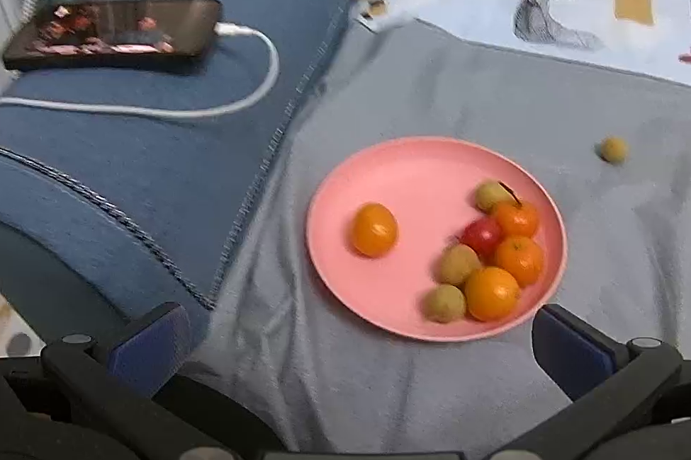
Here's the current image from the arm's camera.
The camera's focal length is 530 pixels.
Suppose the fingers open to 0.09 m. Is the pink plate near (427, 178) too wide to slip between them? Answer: yes
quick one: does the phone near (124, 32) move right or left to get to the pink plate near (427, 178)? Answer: right
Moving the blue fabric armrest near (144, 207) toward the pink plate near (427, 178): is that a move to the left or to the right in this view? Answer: right
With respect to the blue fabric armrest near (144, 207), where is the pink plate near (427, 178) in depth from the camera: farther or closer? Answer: farther
